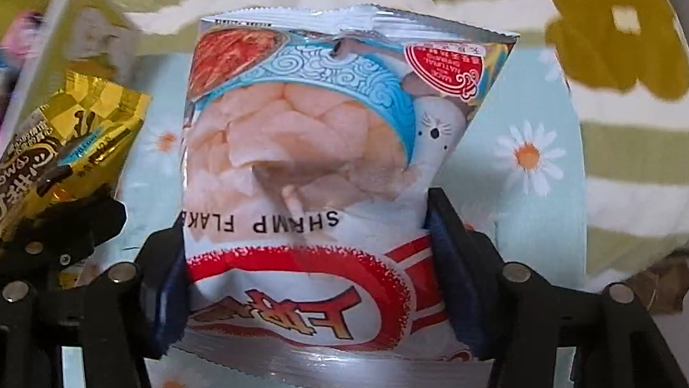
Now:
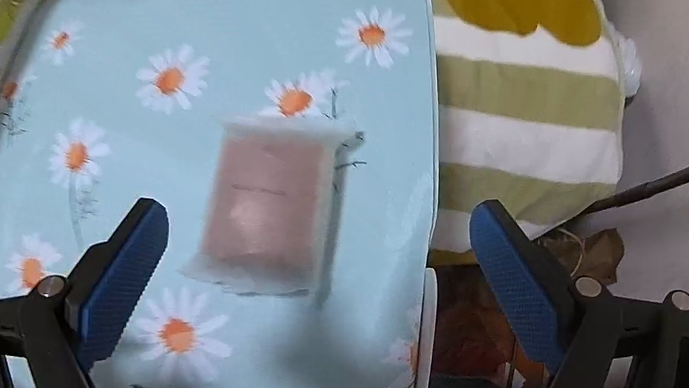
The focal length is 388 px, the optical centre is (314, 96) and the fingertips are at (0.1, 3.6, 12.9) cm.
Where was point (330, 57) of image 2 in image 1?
[489, 184]
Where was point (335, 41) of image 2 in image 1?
[493, 164]
